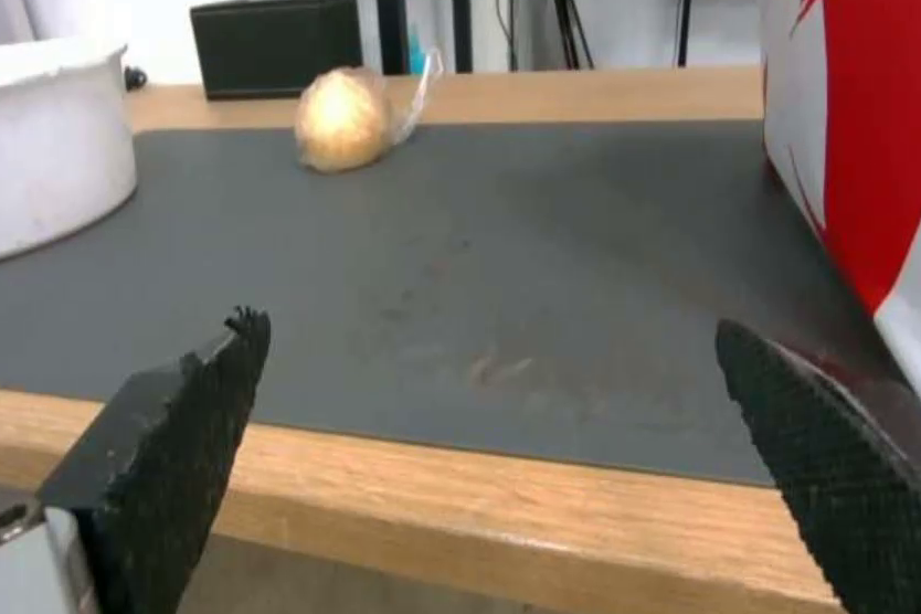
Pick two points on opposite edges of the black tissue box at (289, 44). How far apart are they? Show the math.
Actual size ≈ 23.0 cm
Opposite edges: (198, 54), (360, 38)
Size in pixels = sqrt((360 - 198)^2 + (54 - 38)^2) = 163 px
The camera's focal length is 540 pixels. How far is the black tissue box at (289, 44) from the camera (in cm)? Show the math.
Distance = focal length * actual size / size in pixels = 540 * 23.0 / 163 = 76.2 cm
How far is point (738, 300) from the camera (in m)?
0.28
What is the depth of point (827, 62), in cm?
22.3
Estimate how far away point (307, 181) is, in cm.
46.9
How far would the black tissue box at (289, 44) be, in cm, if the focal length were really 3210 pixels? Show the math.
Distance = focal length * actual size / size in pixels = 3210 * 23.0 / 163 = 452.9 cm
